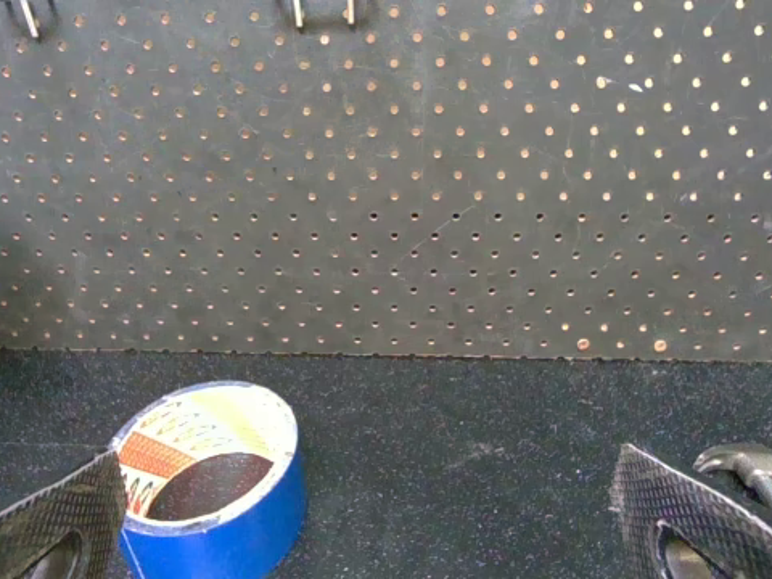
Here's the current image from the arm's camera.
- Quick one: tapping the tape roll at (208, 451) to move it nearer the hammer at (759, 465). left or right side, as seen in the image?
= left
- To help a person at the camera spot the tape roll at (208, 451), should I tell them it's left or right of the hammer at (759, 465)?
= left
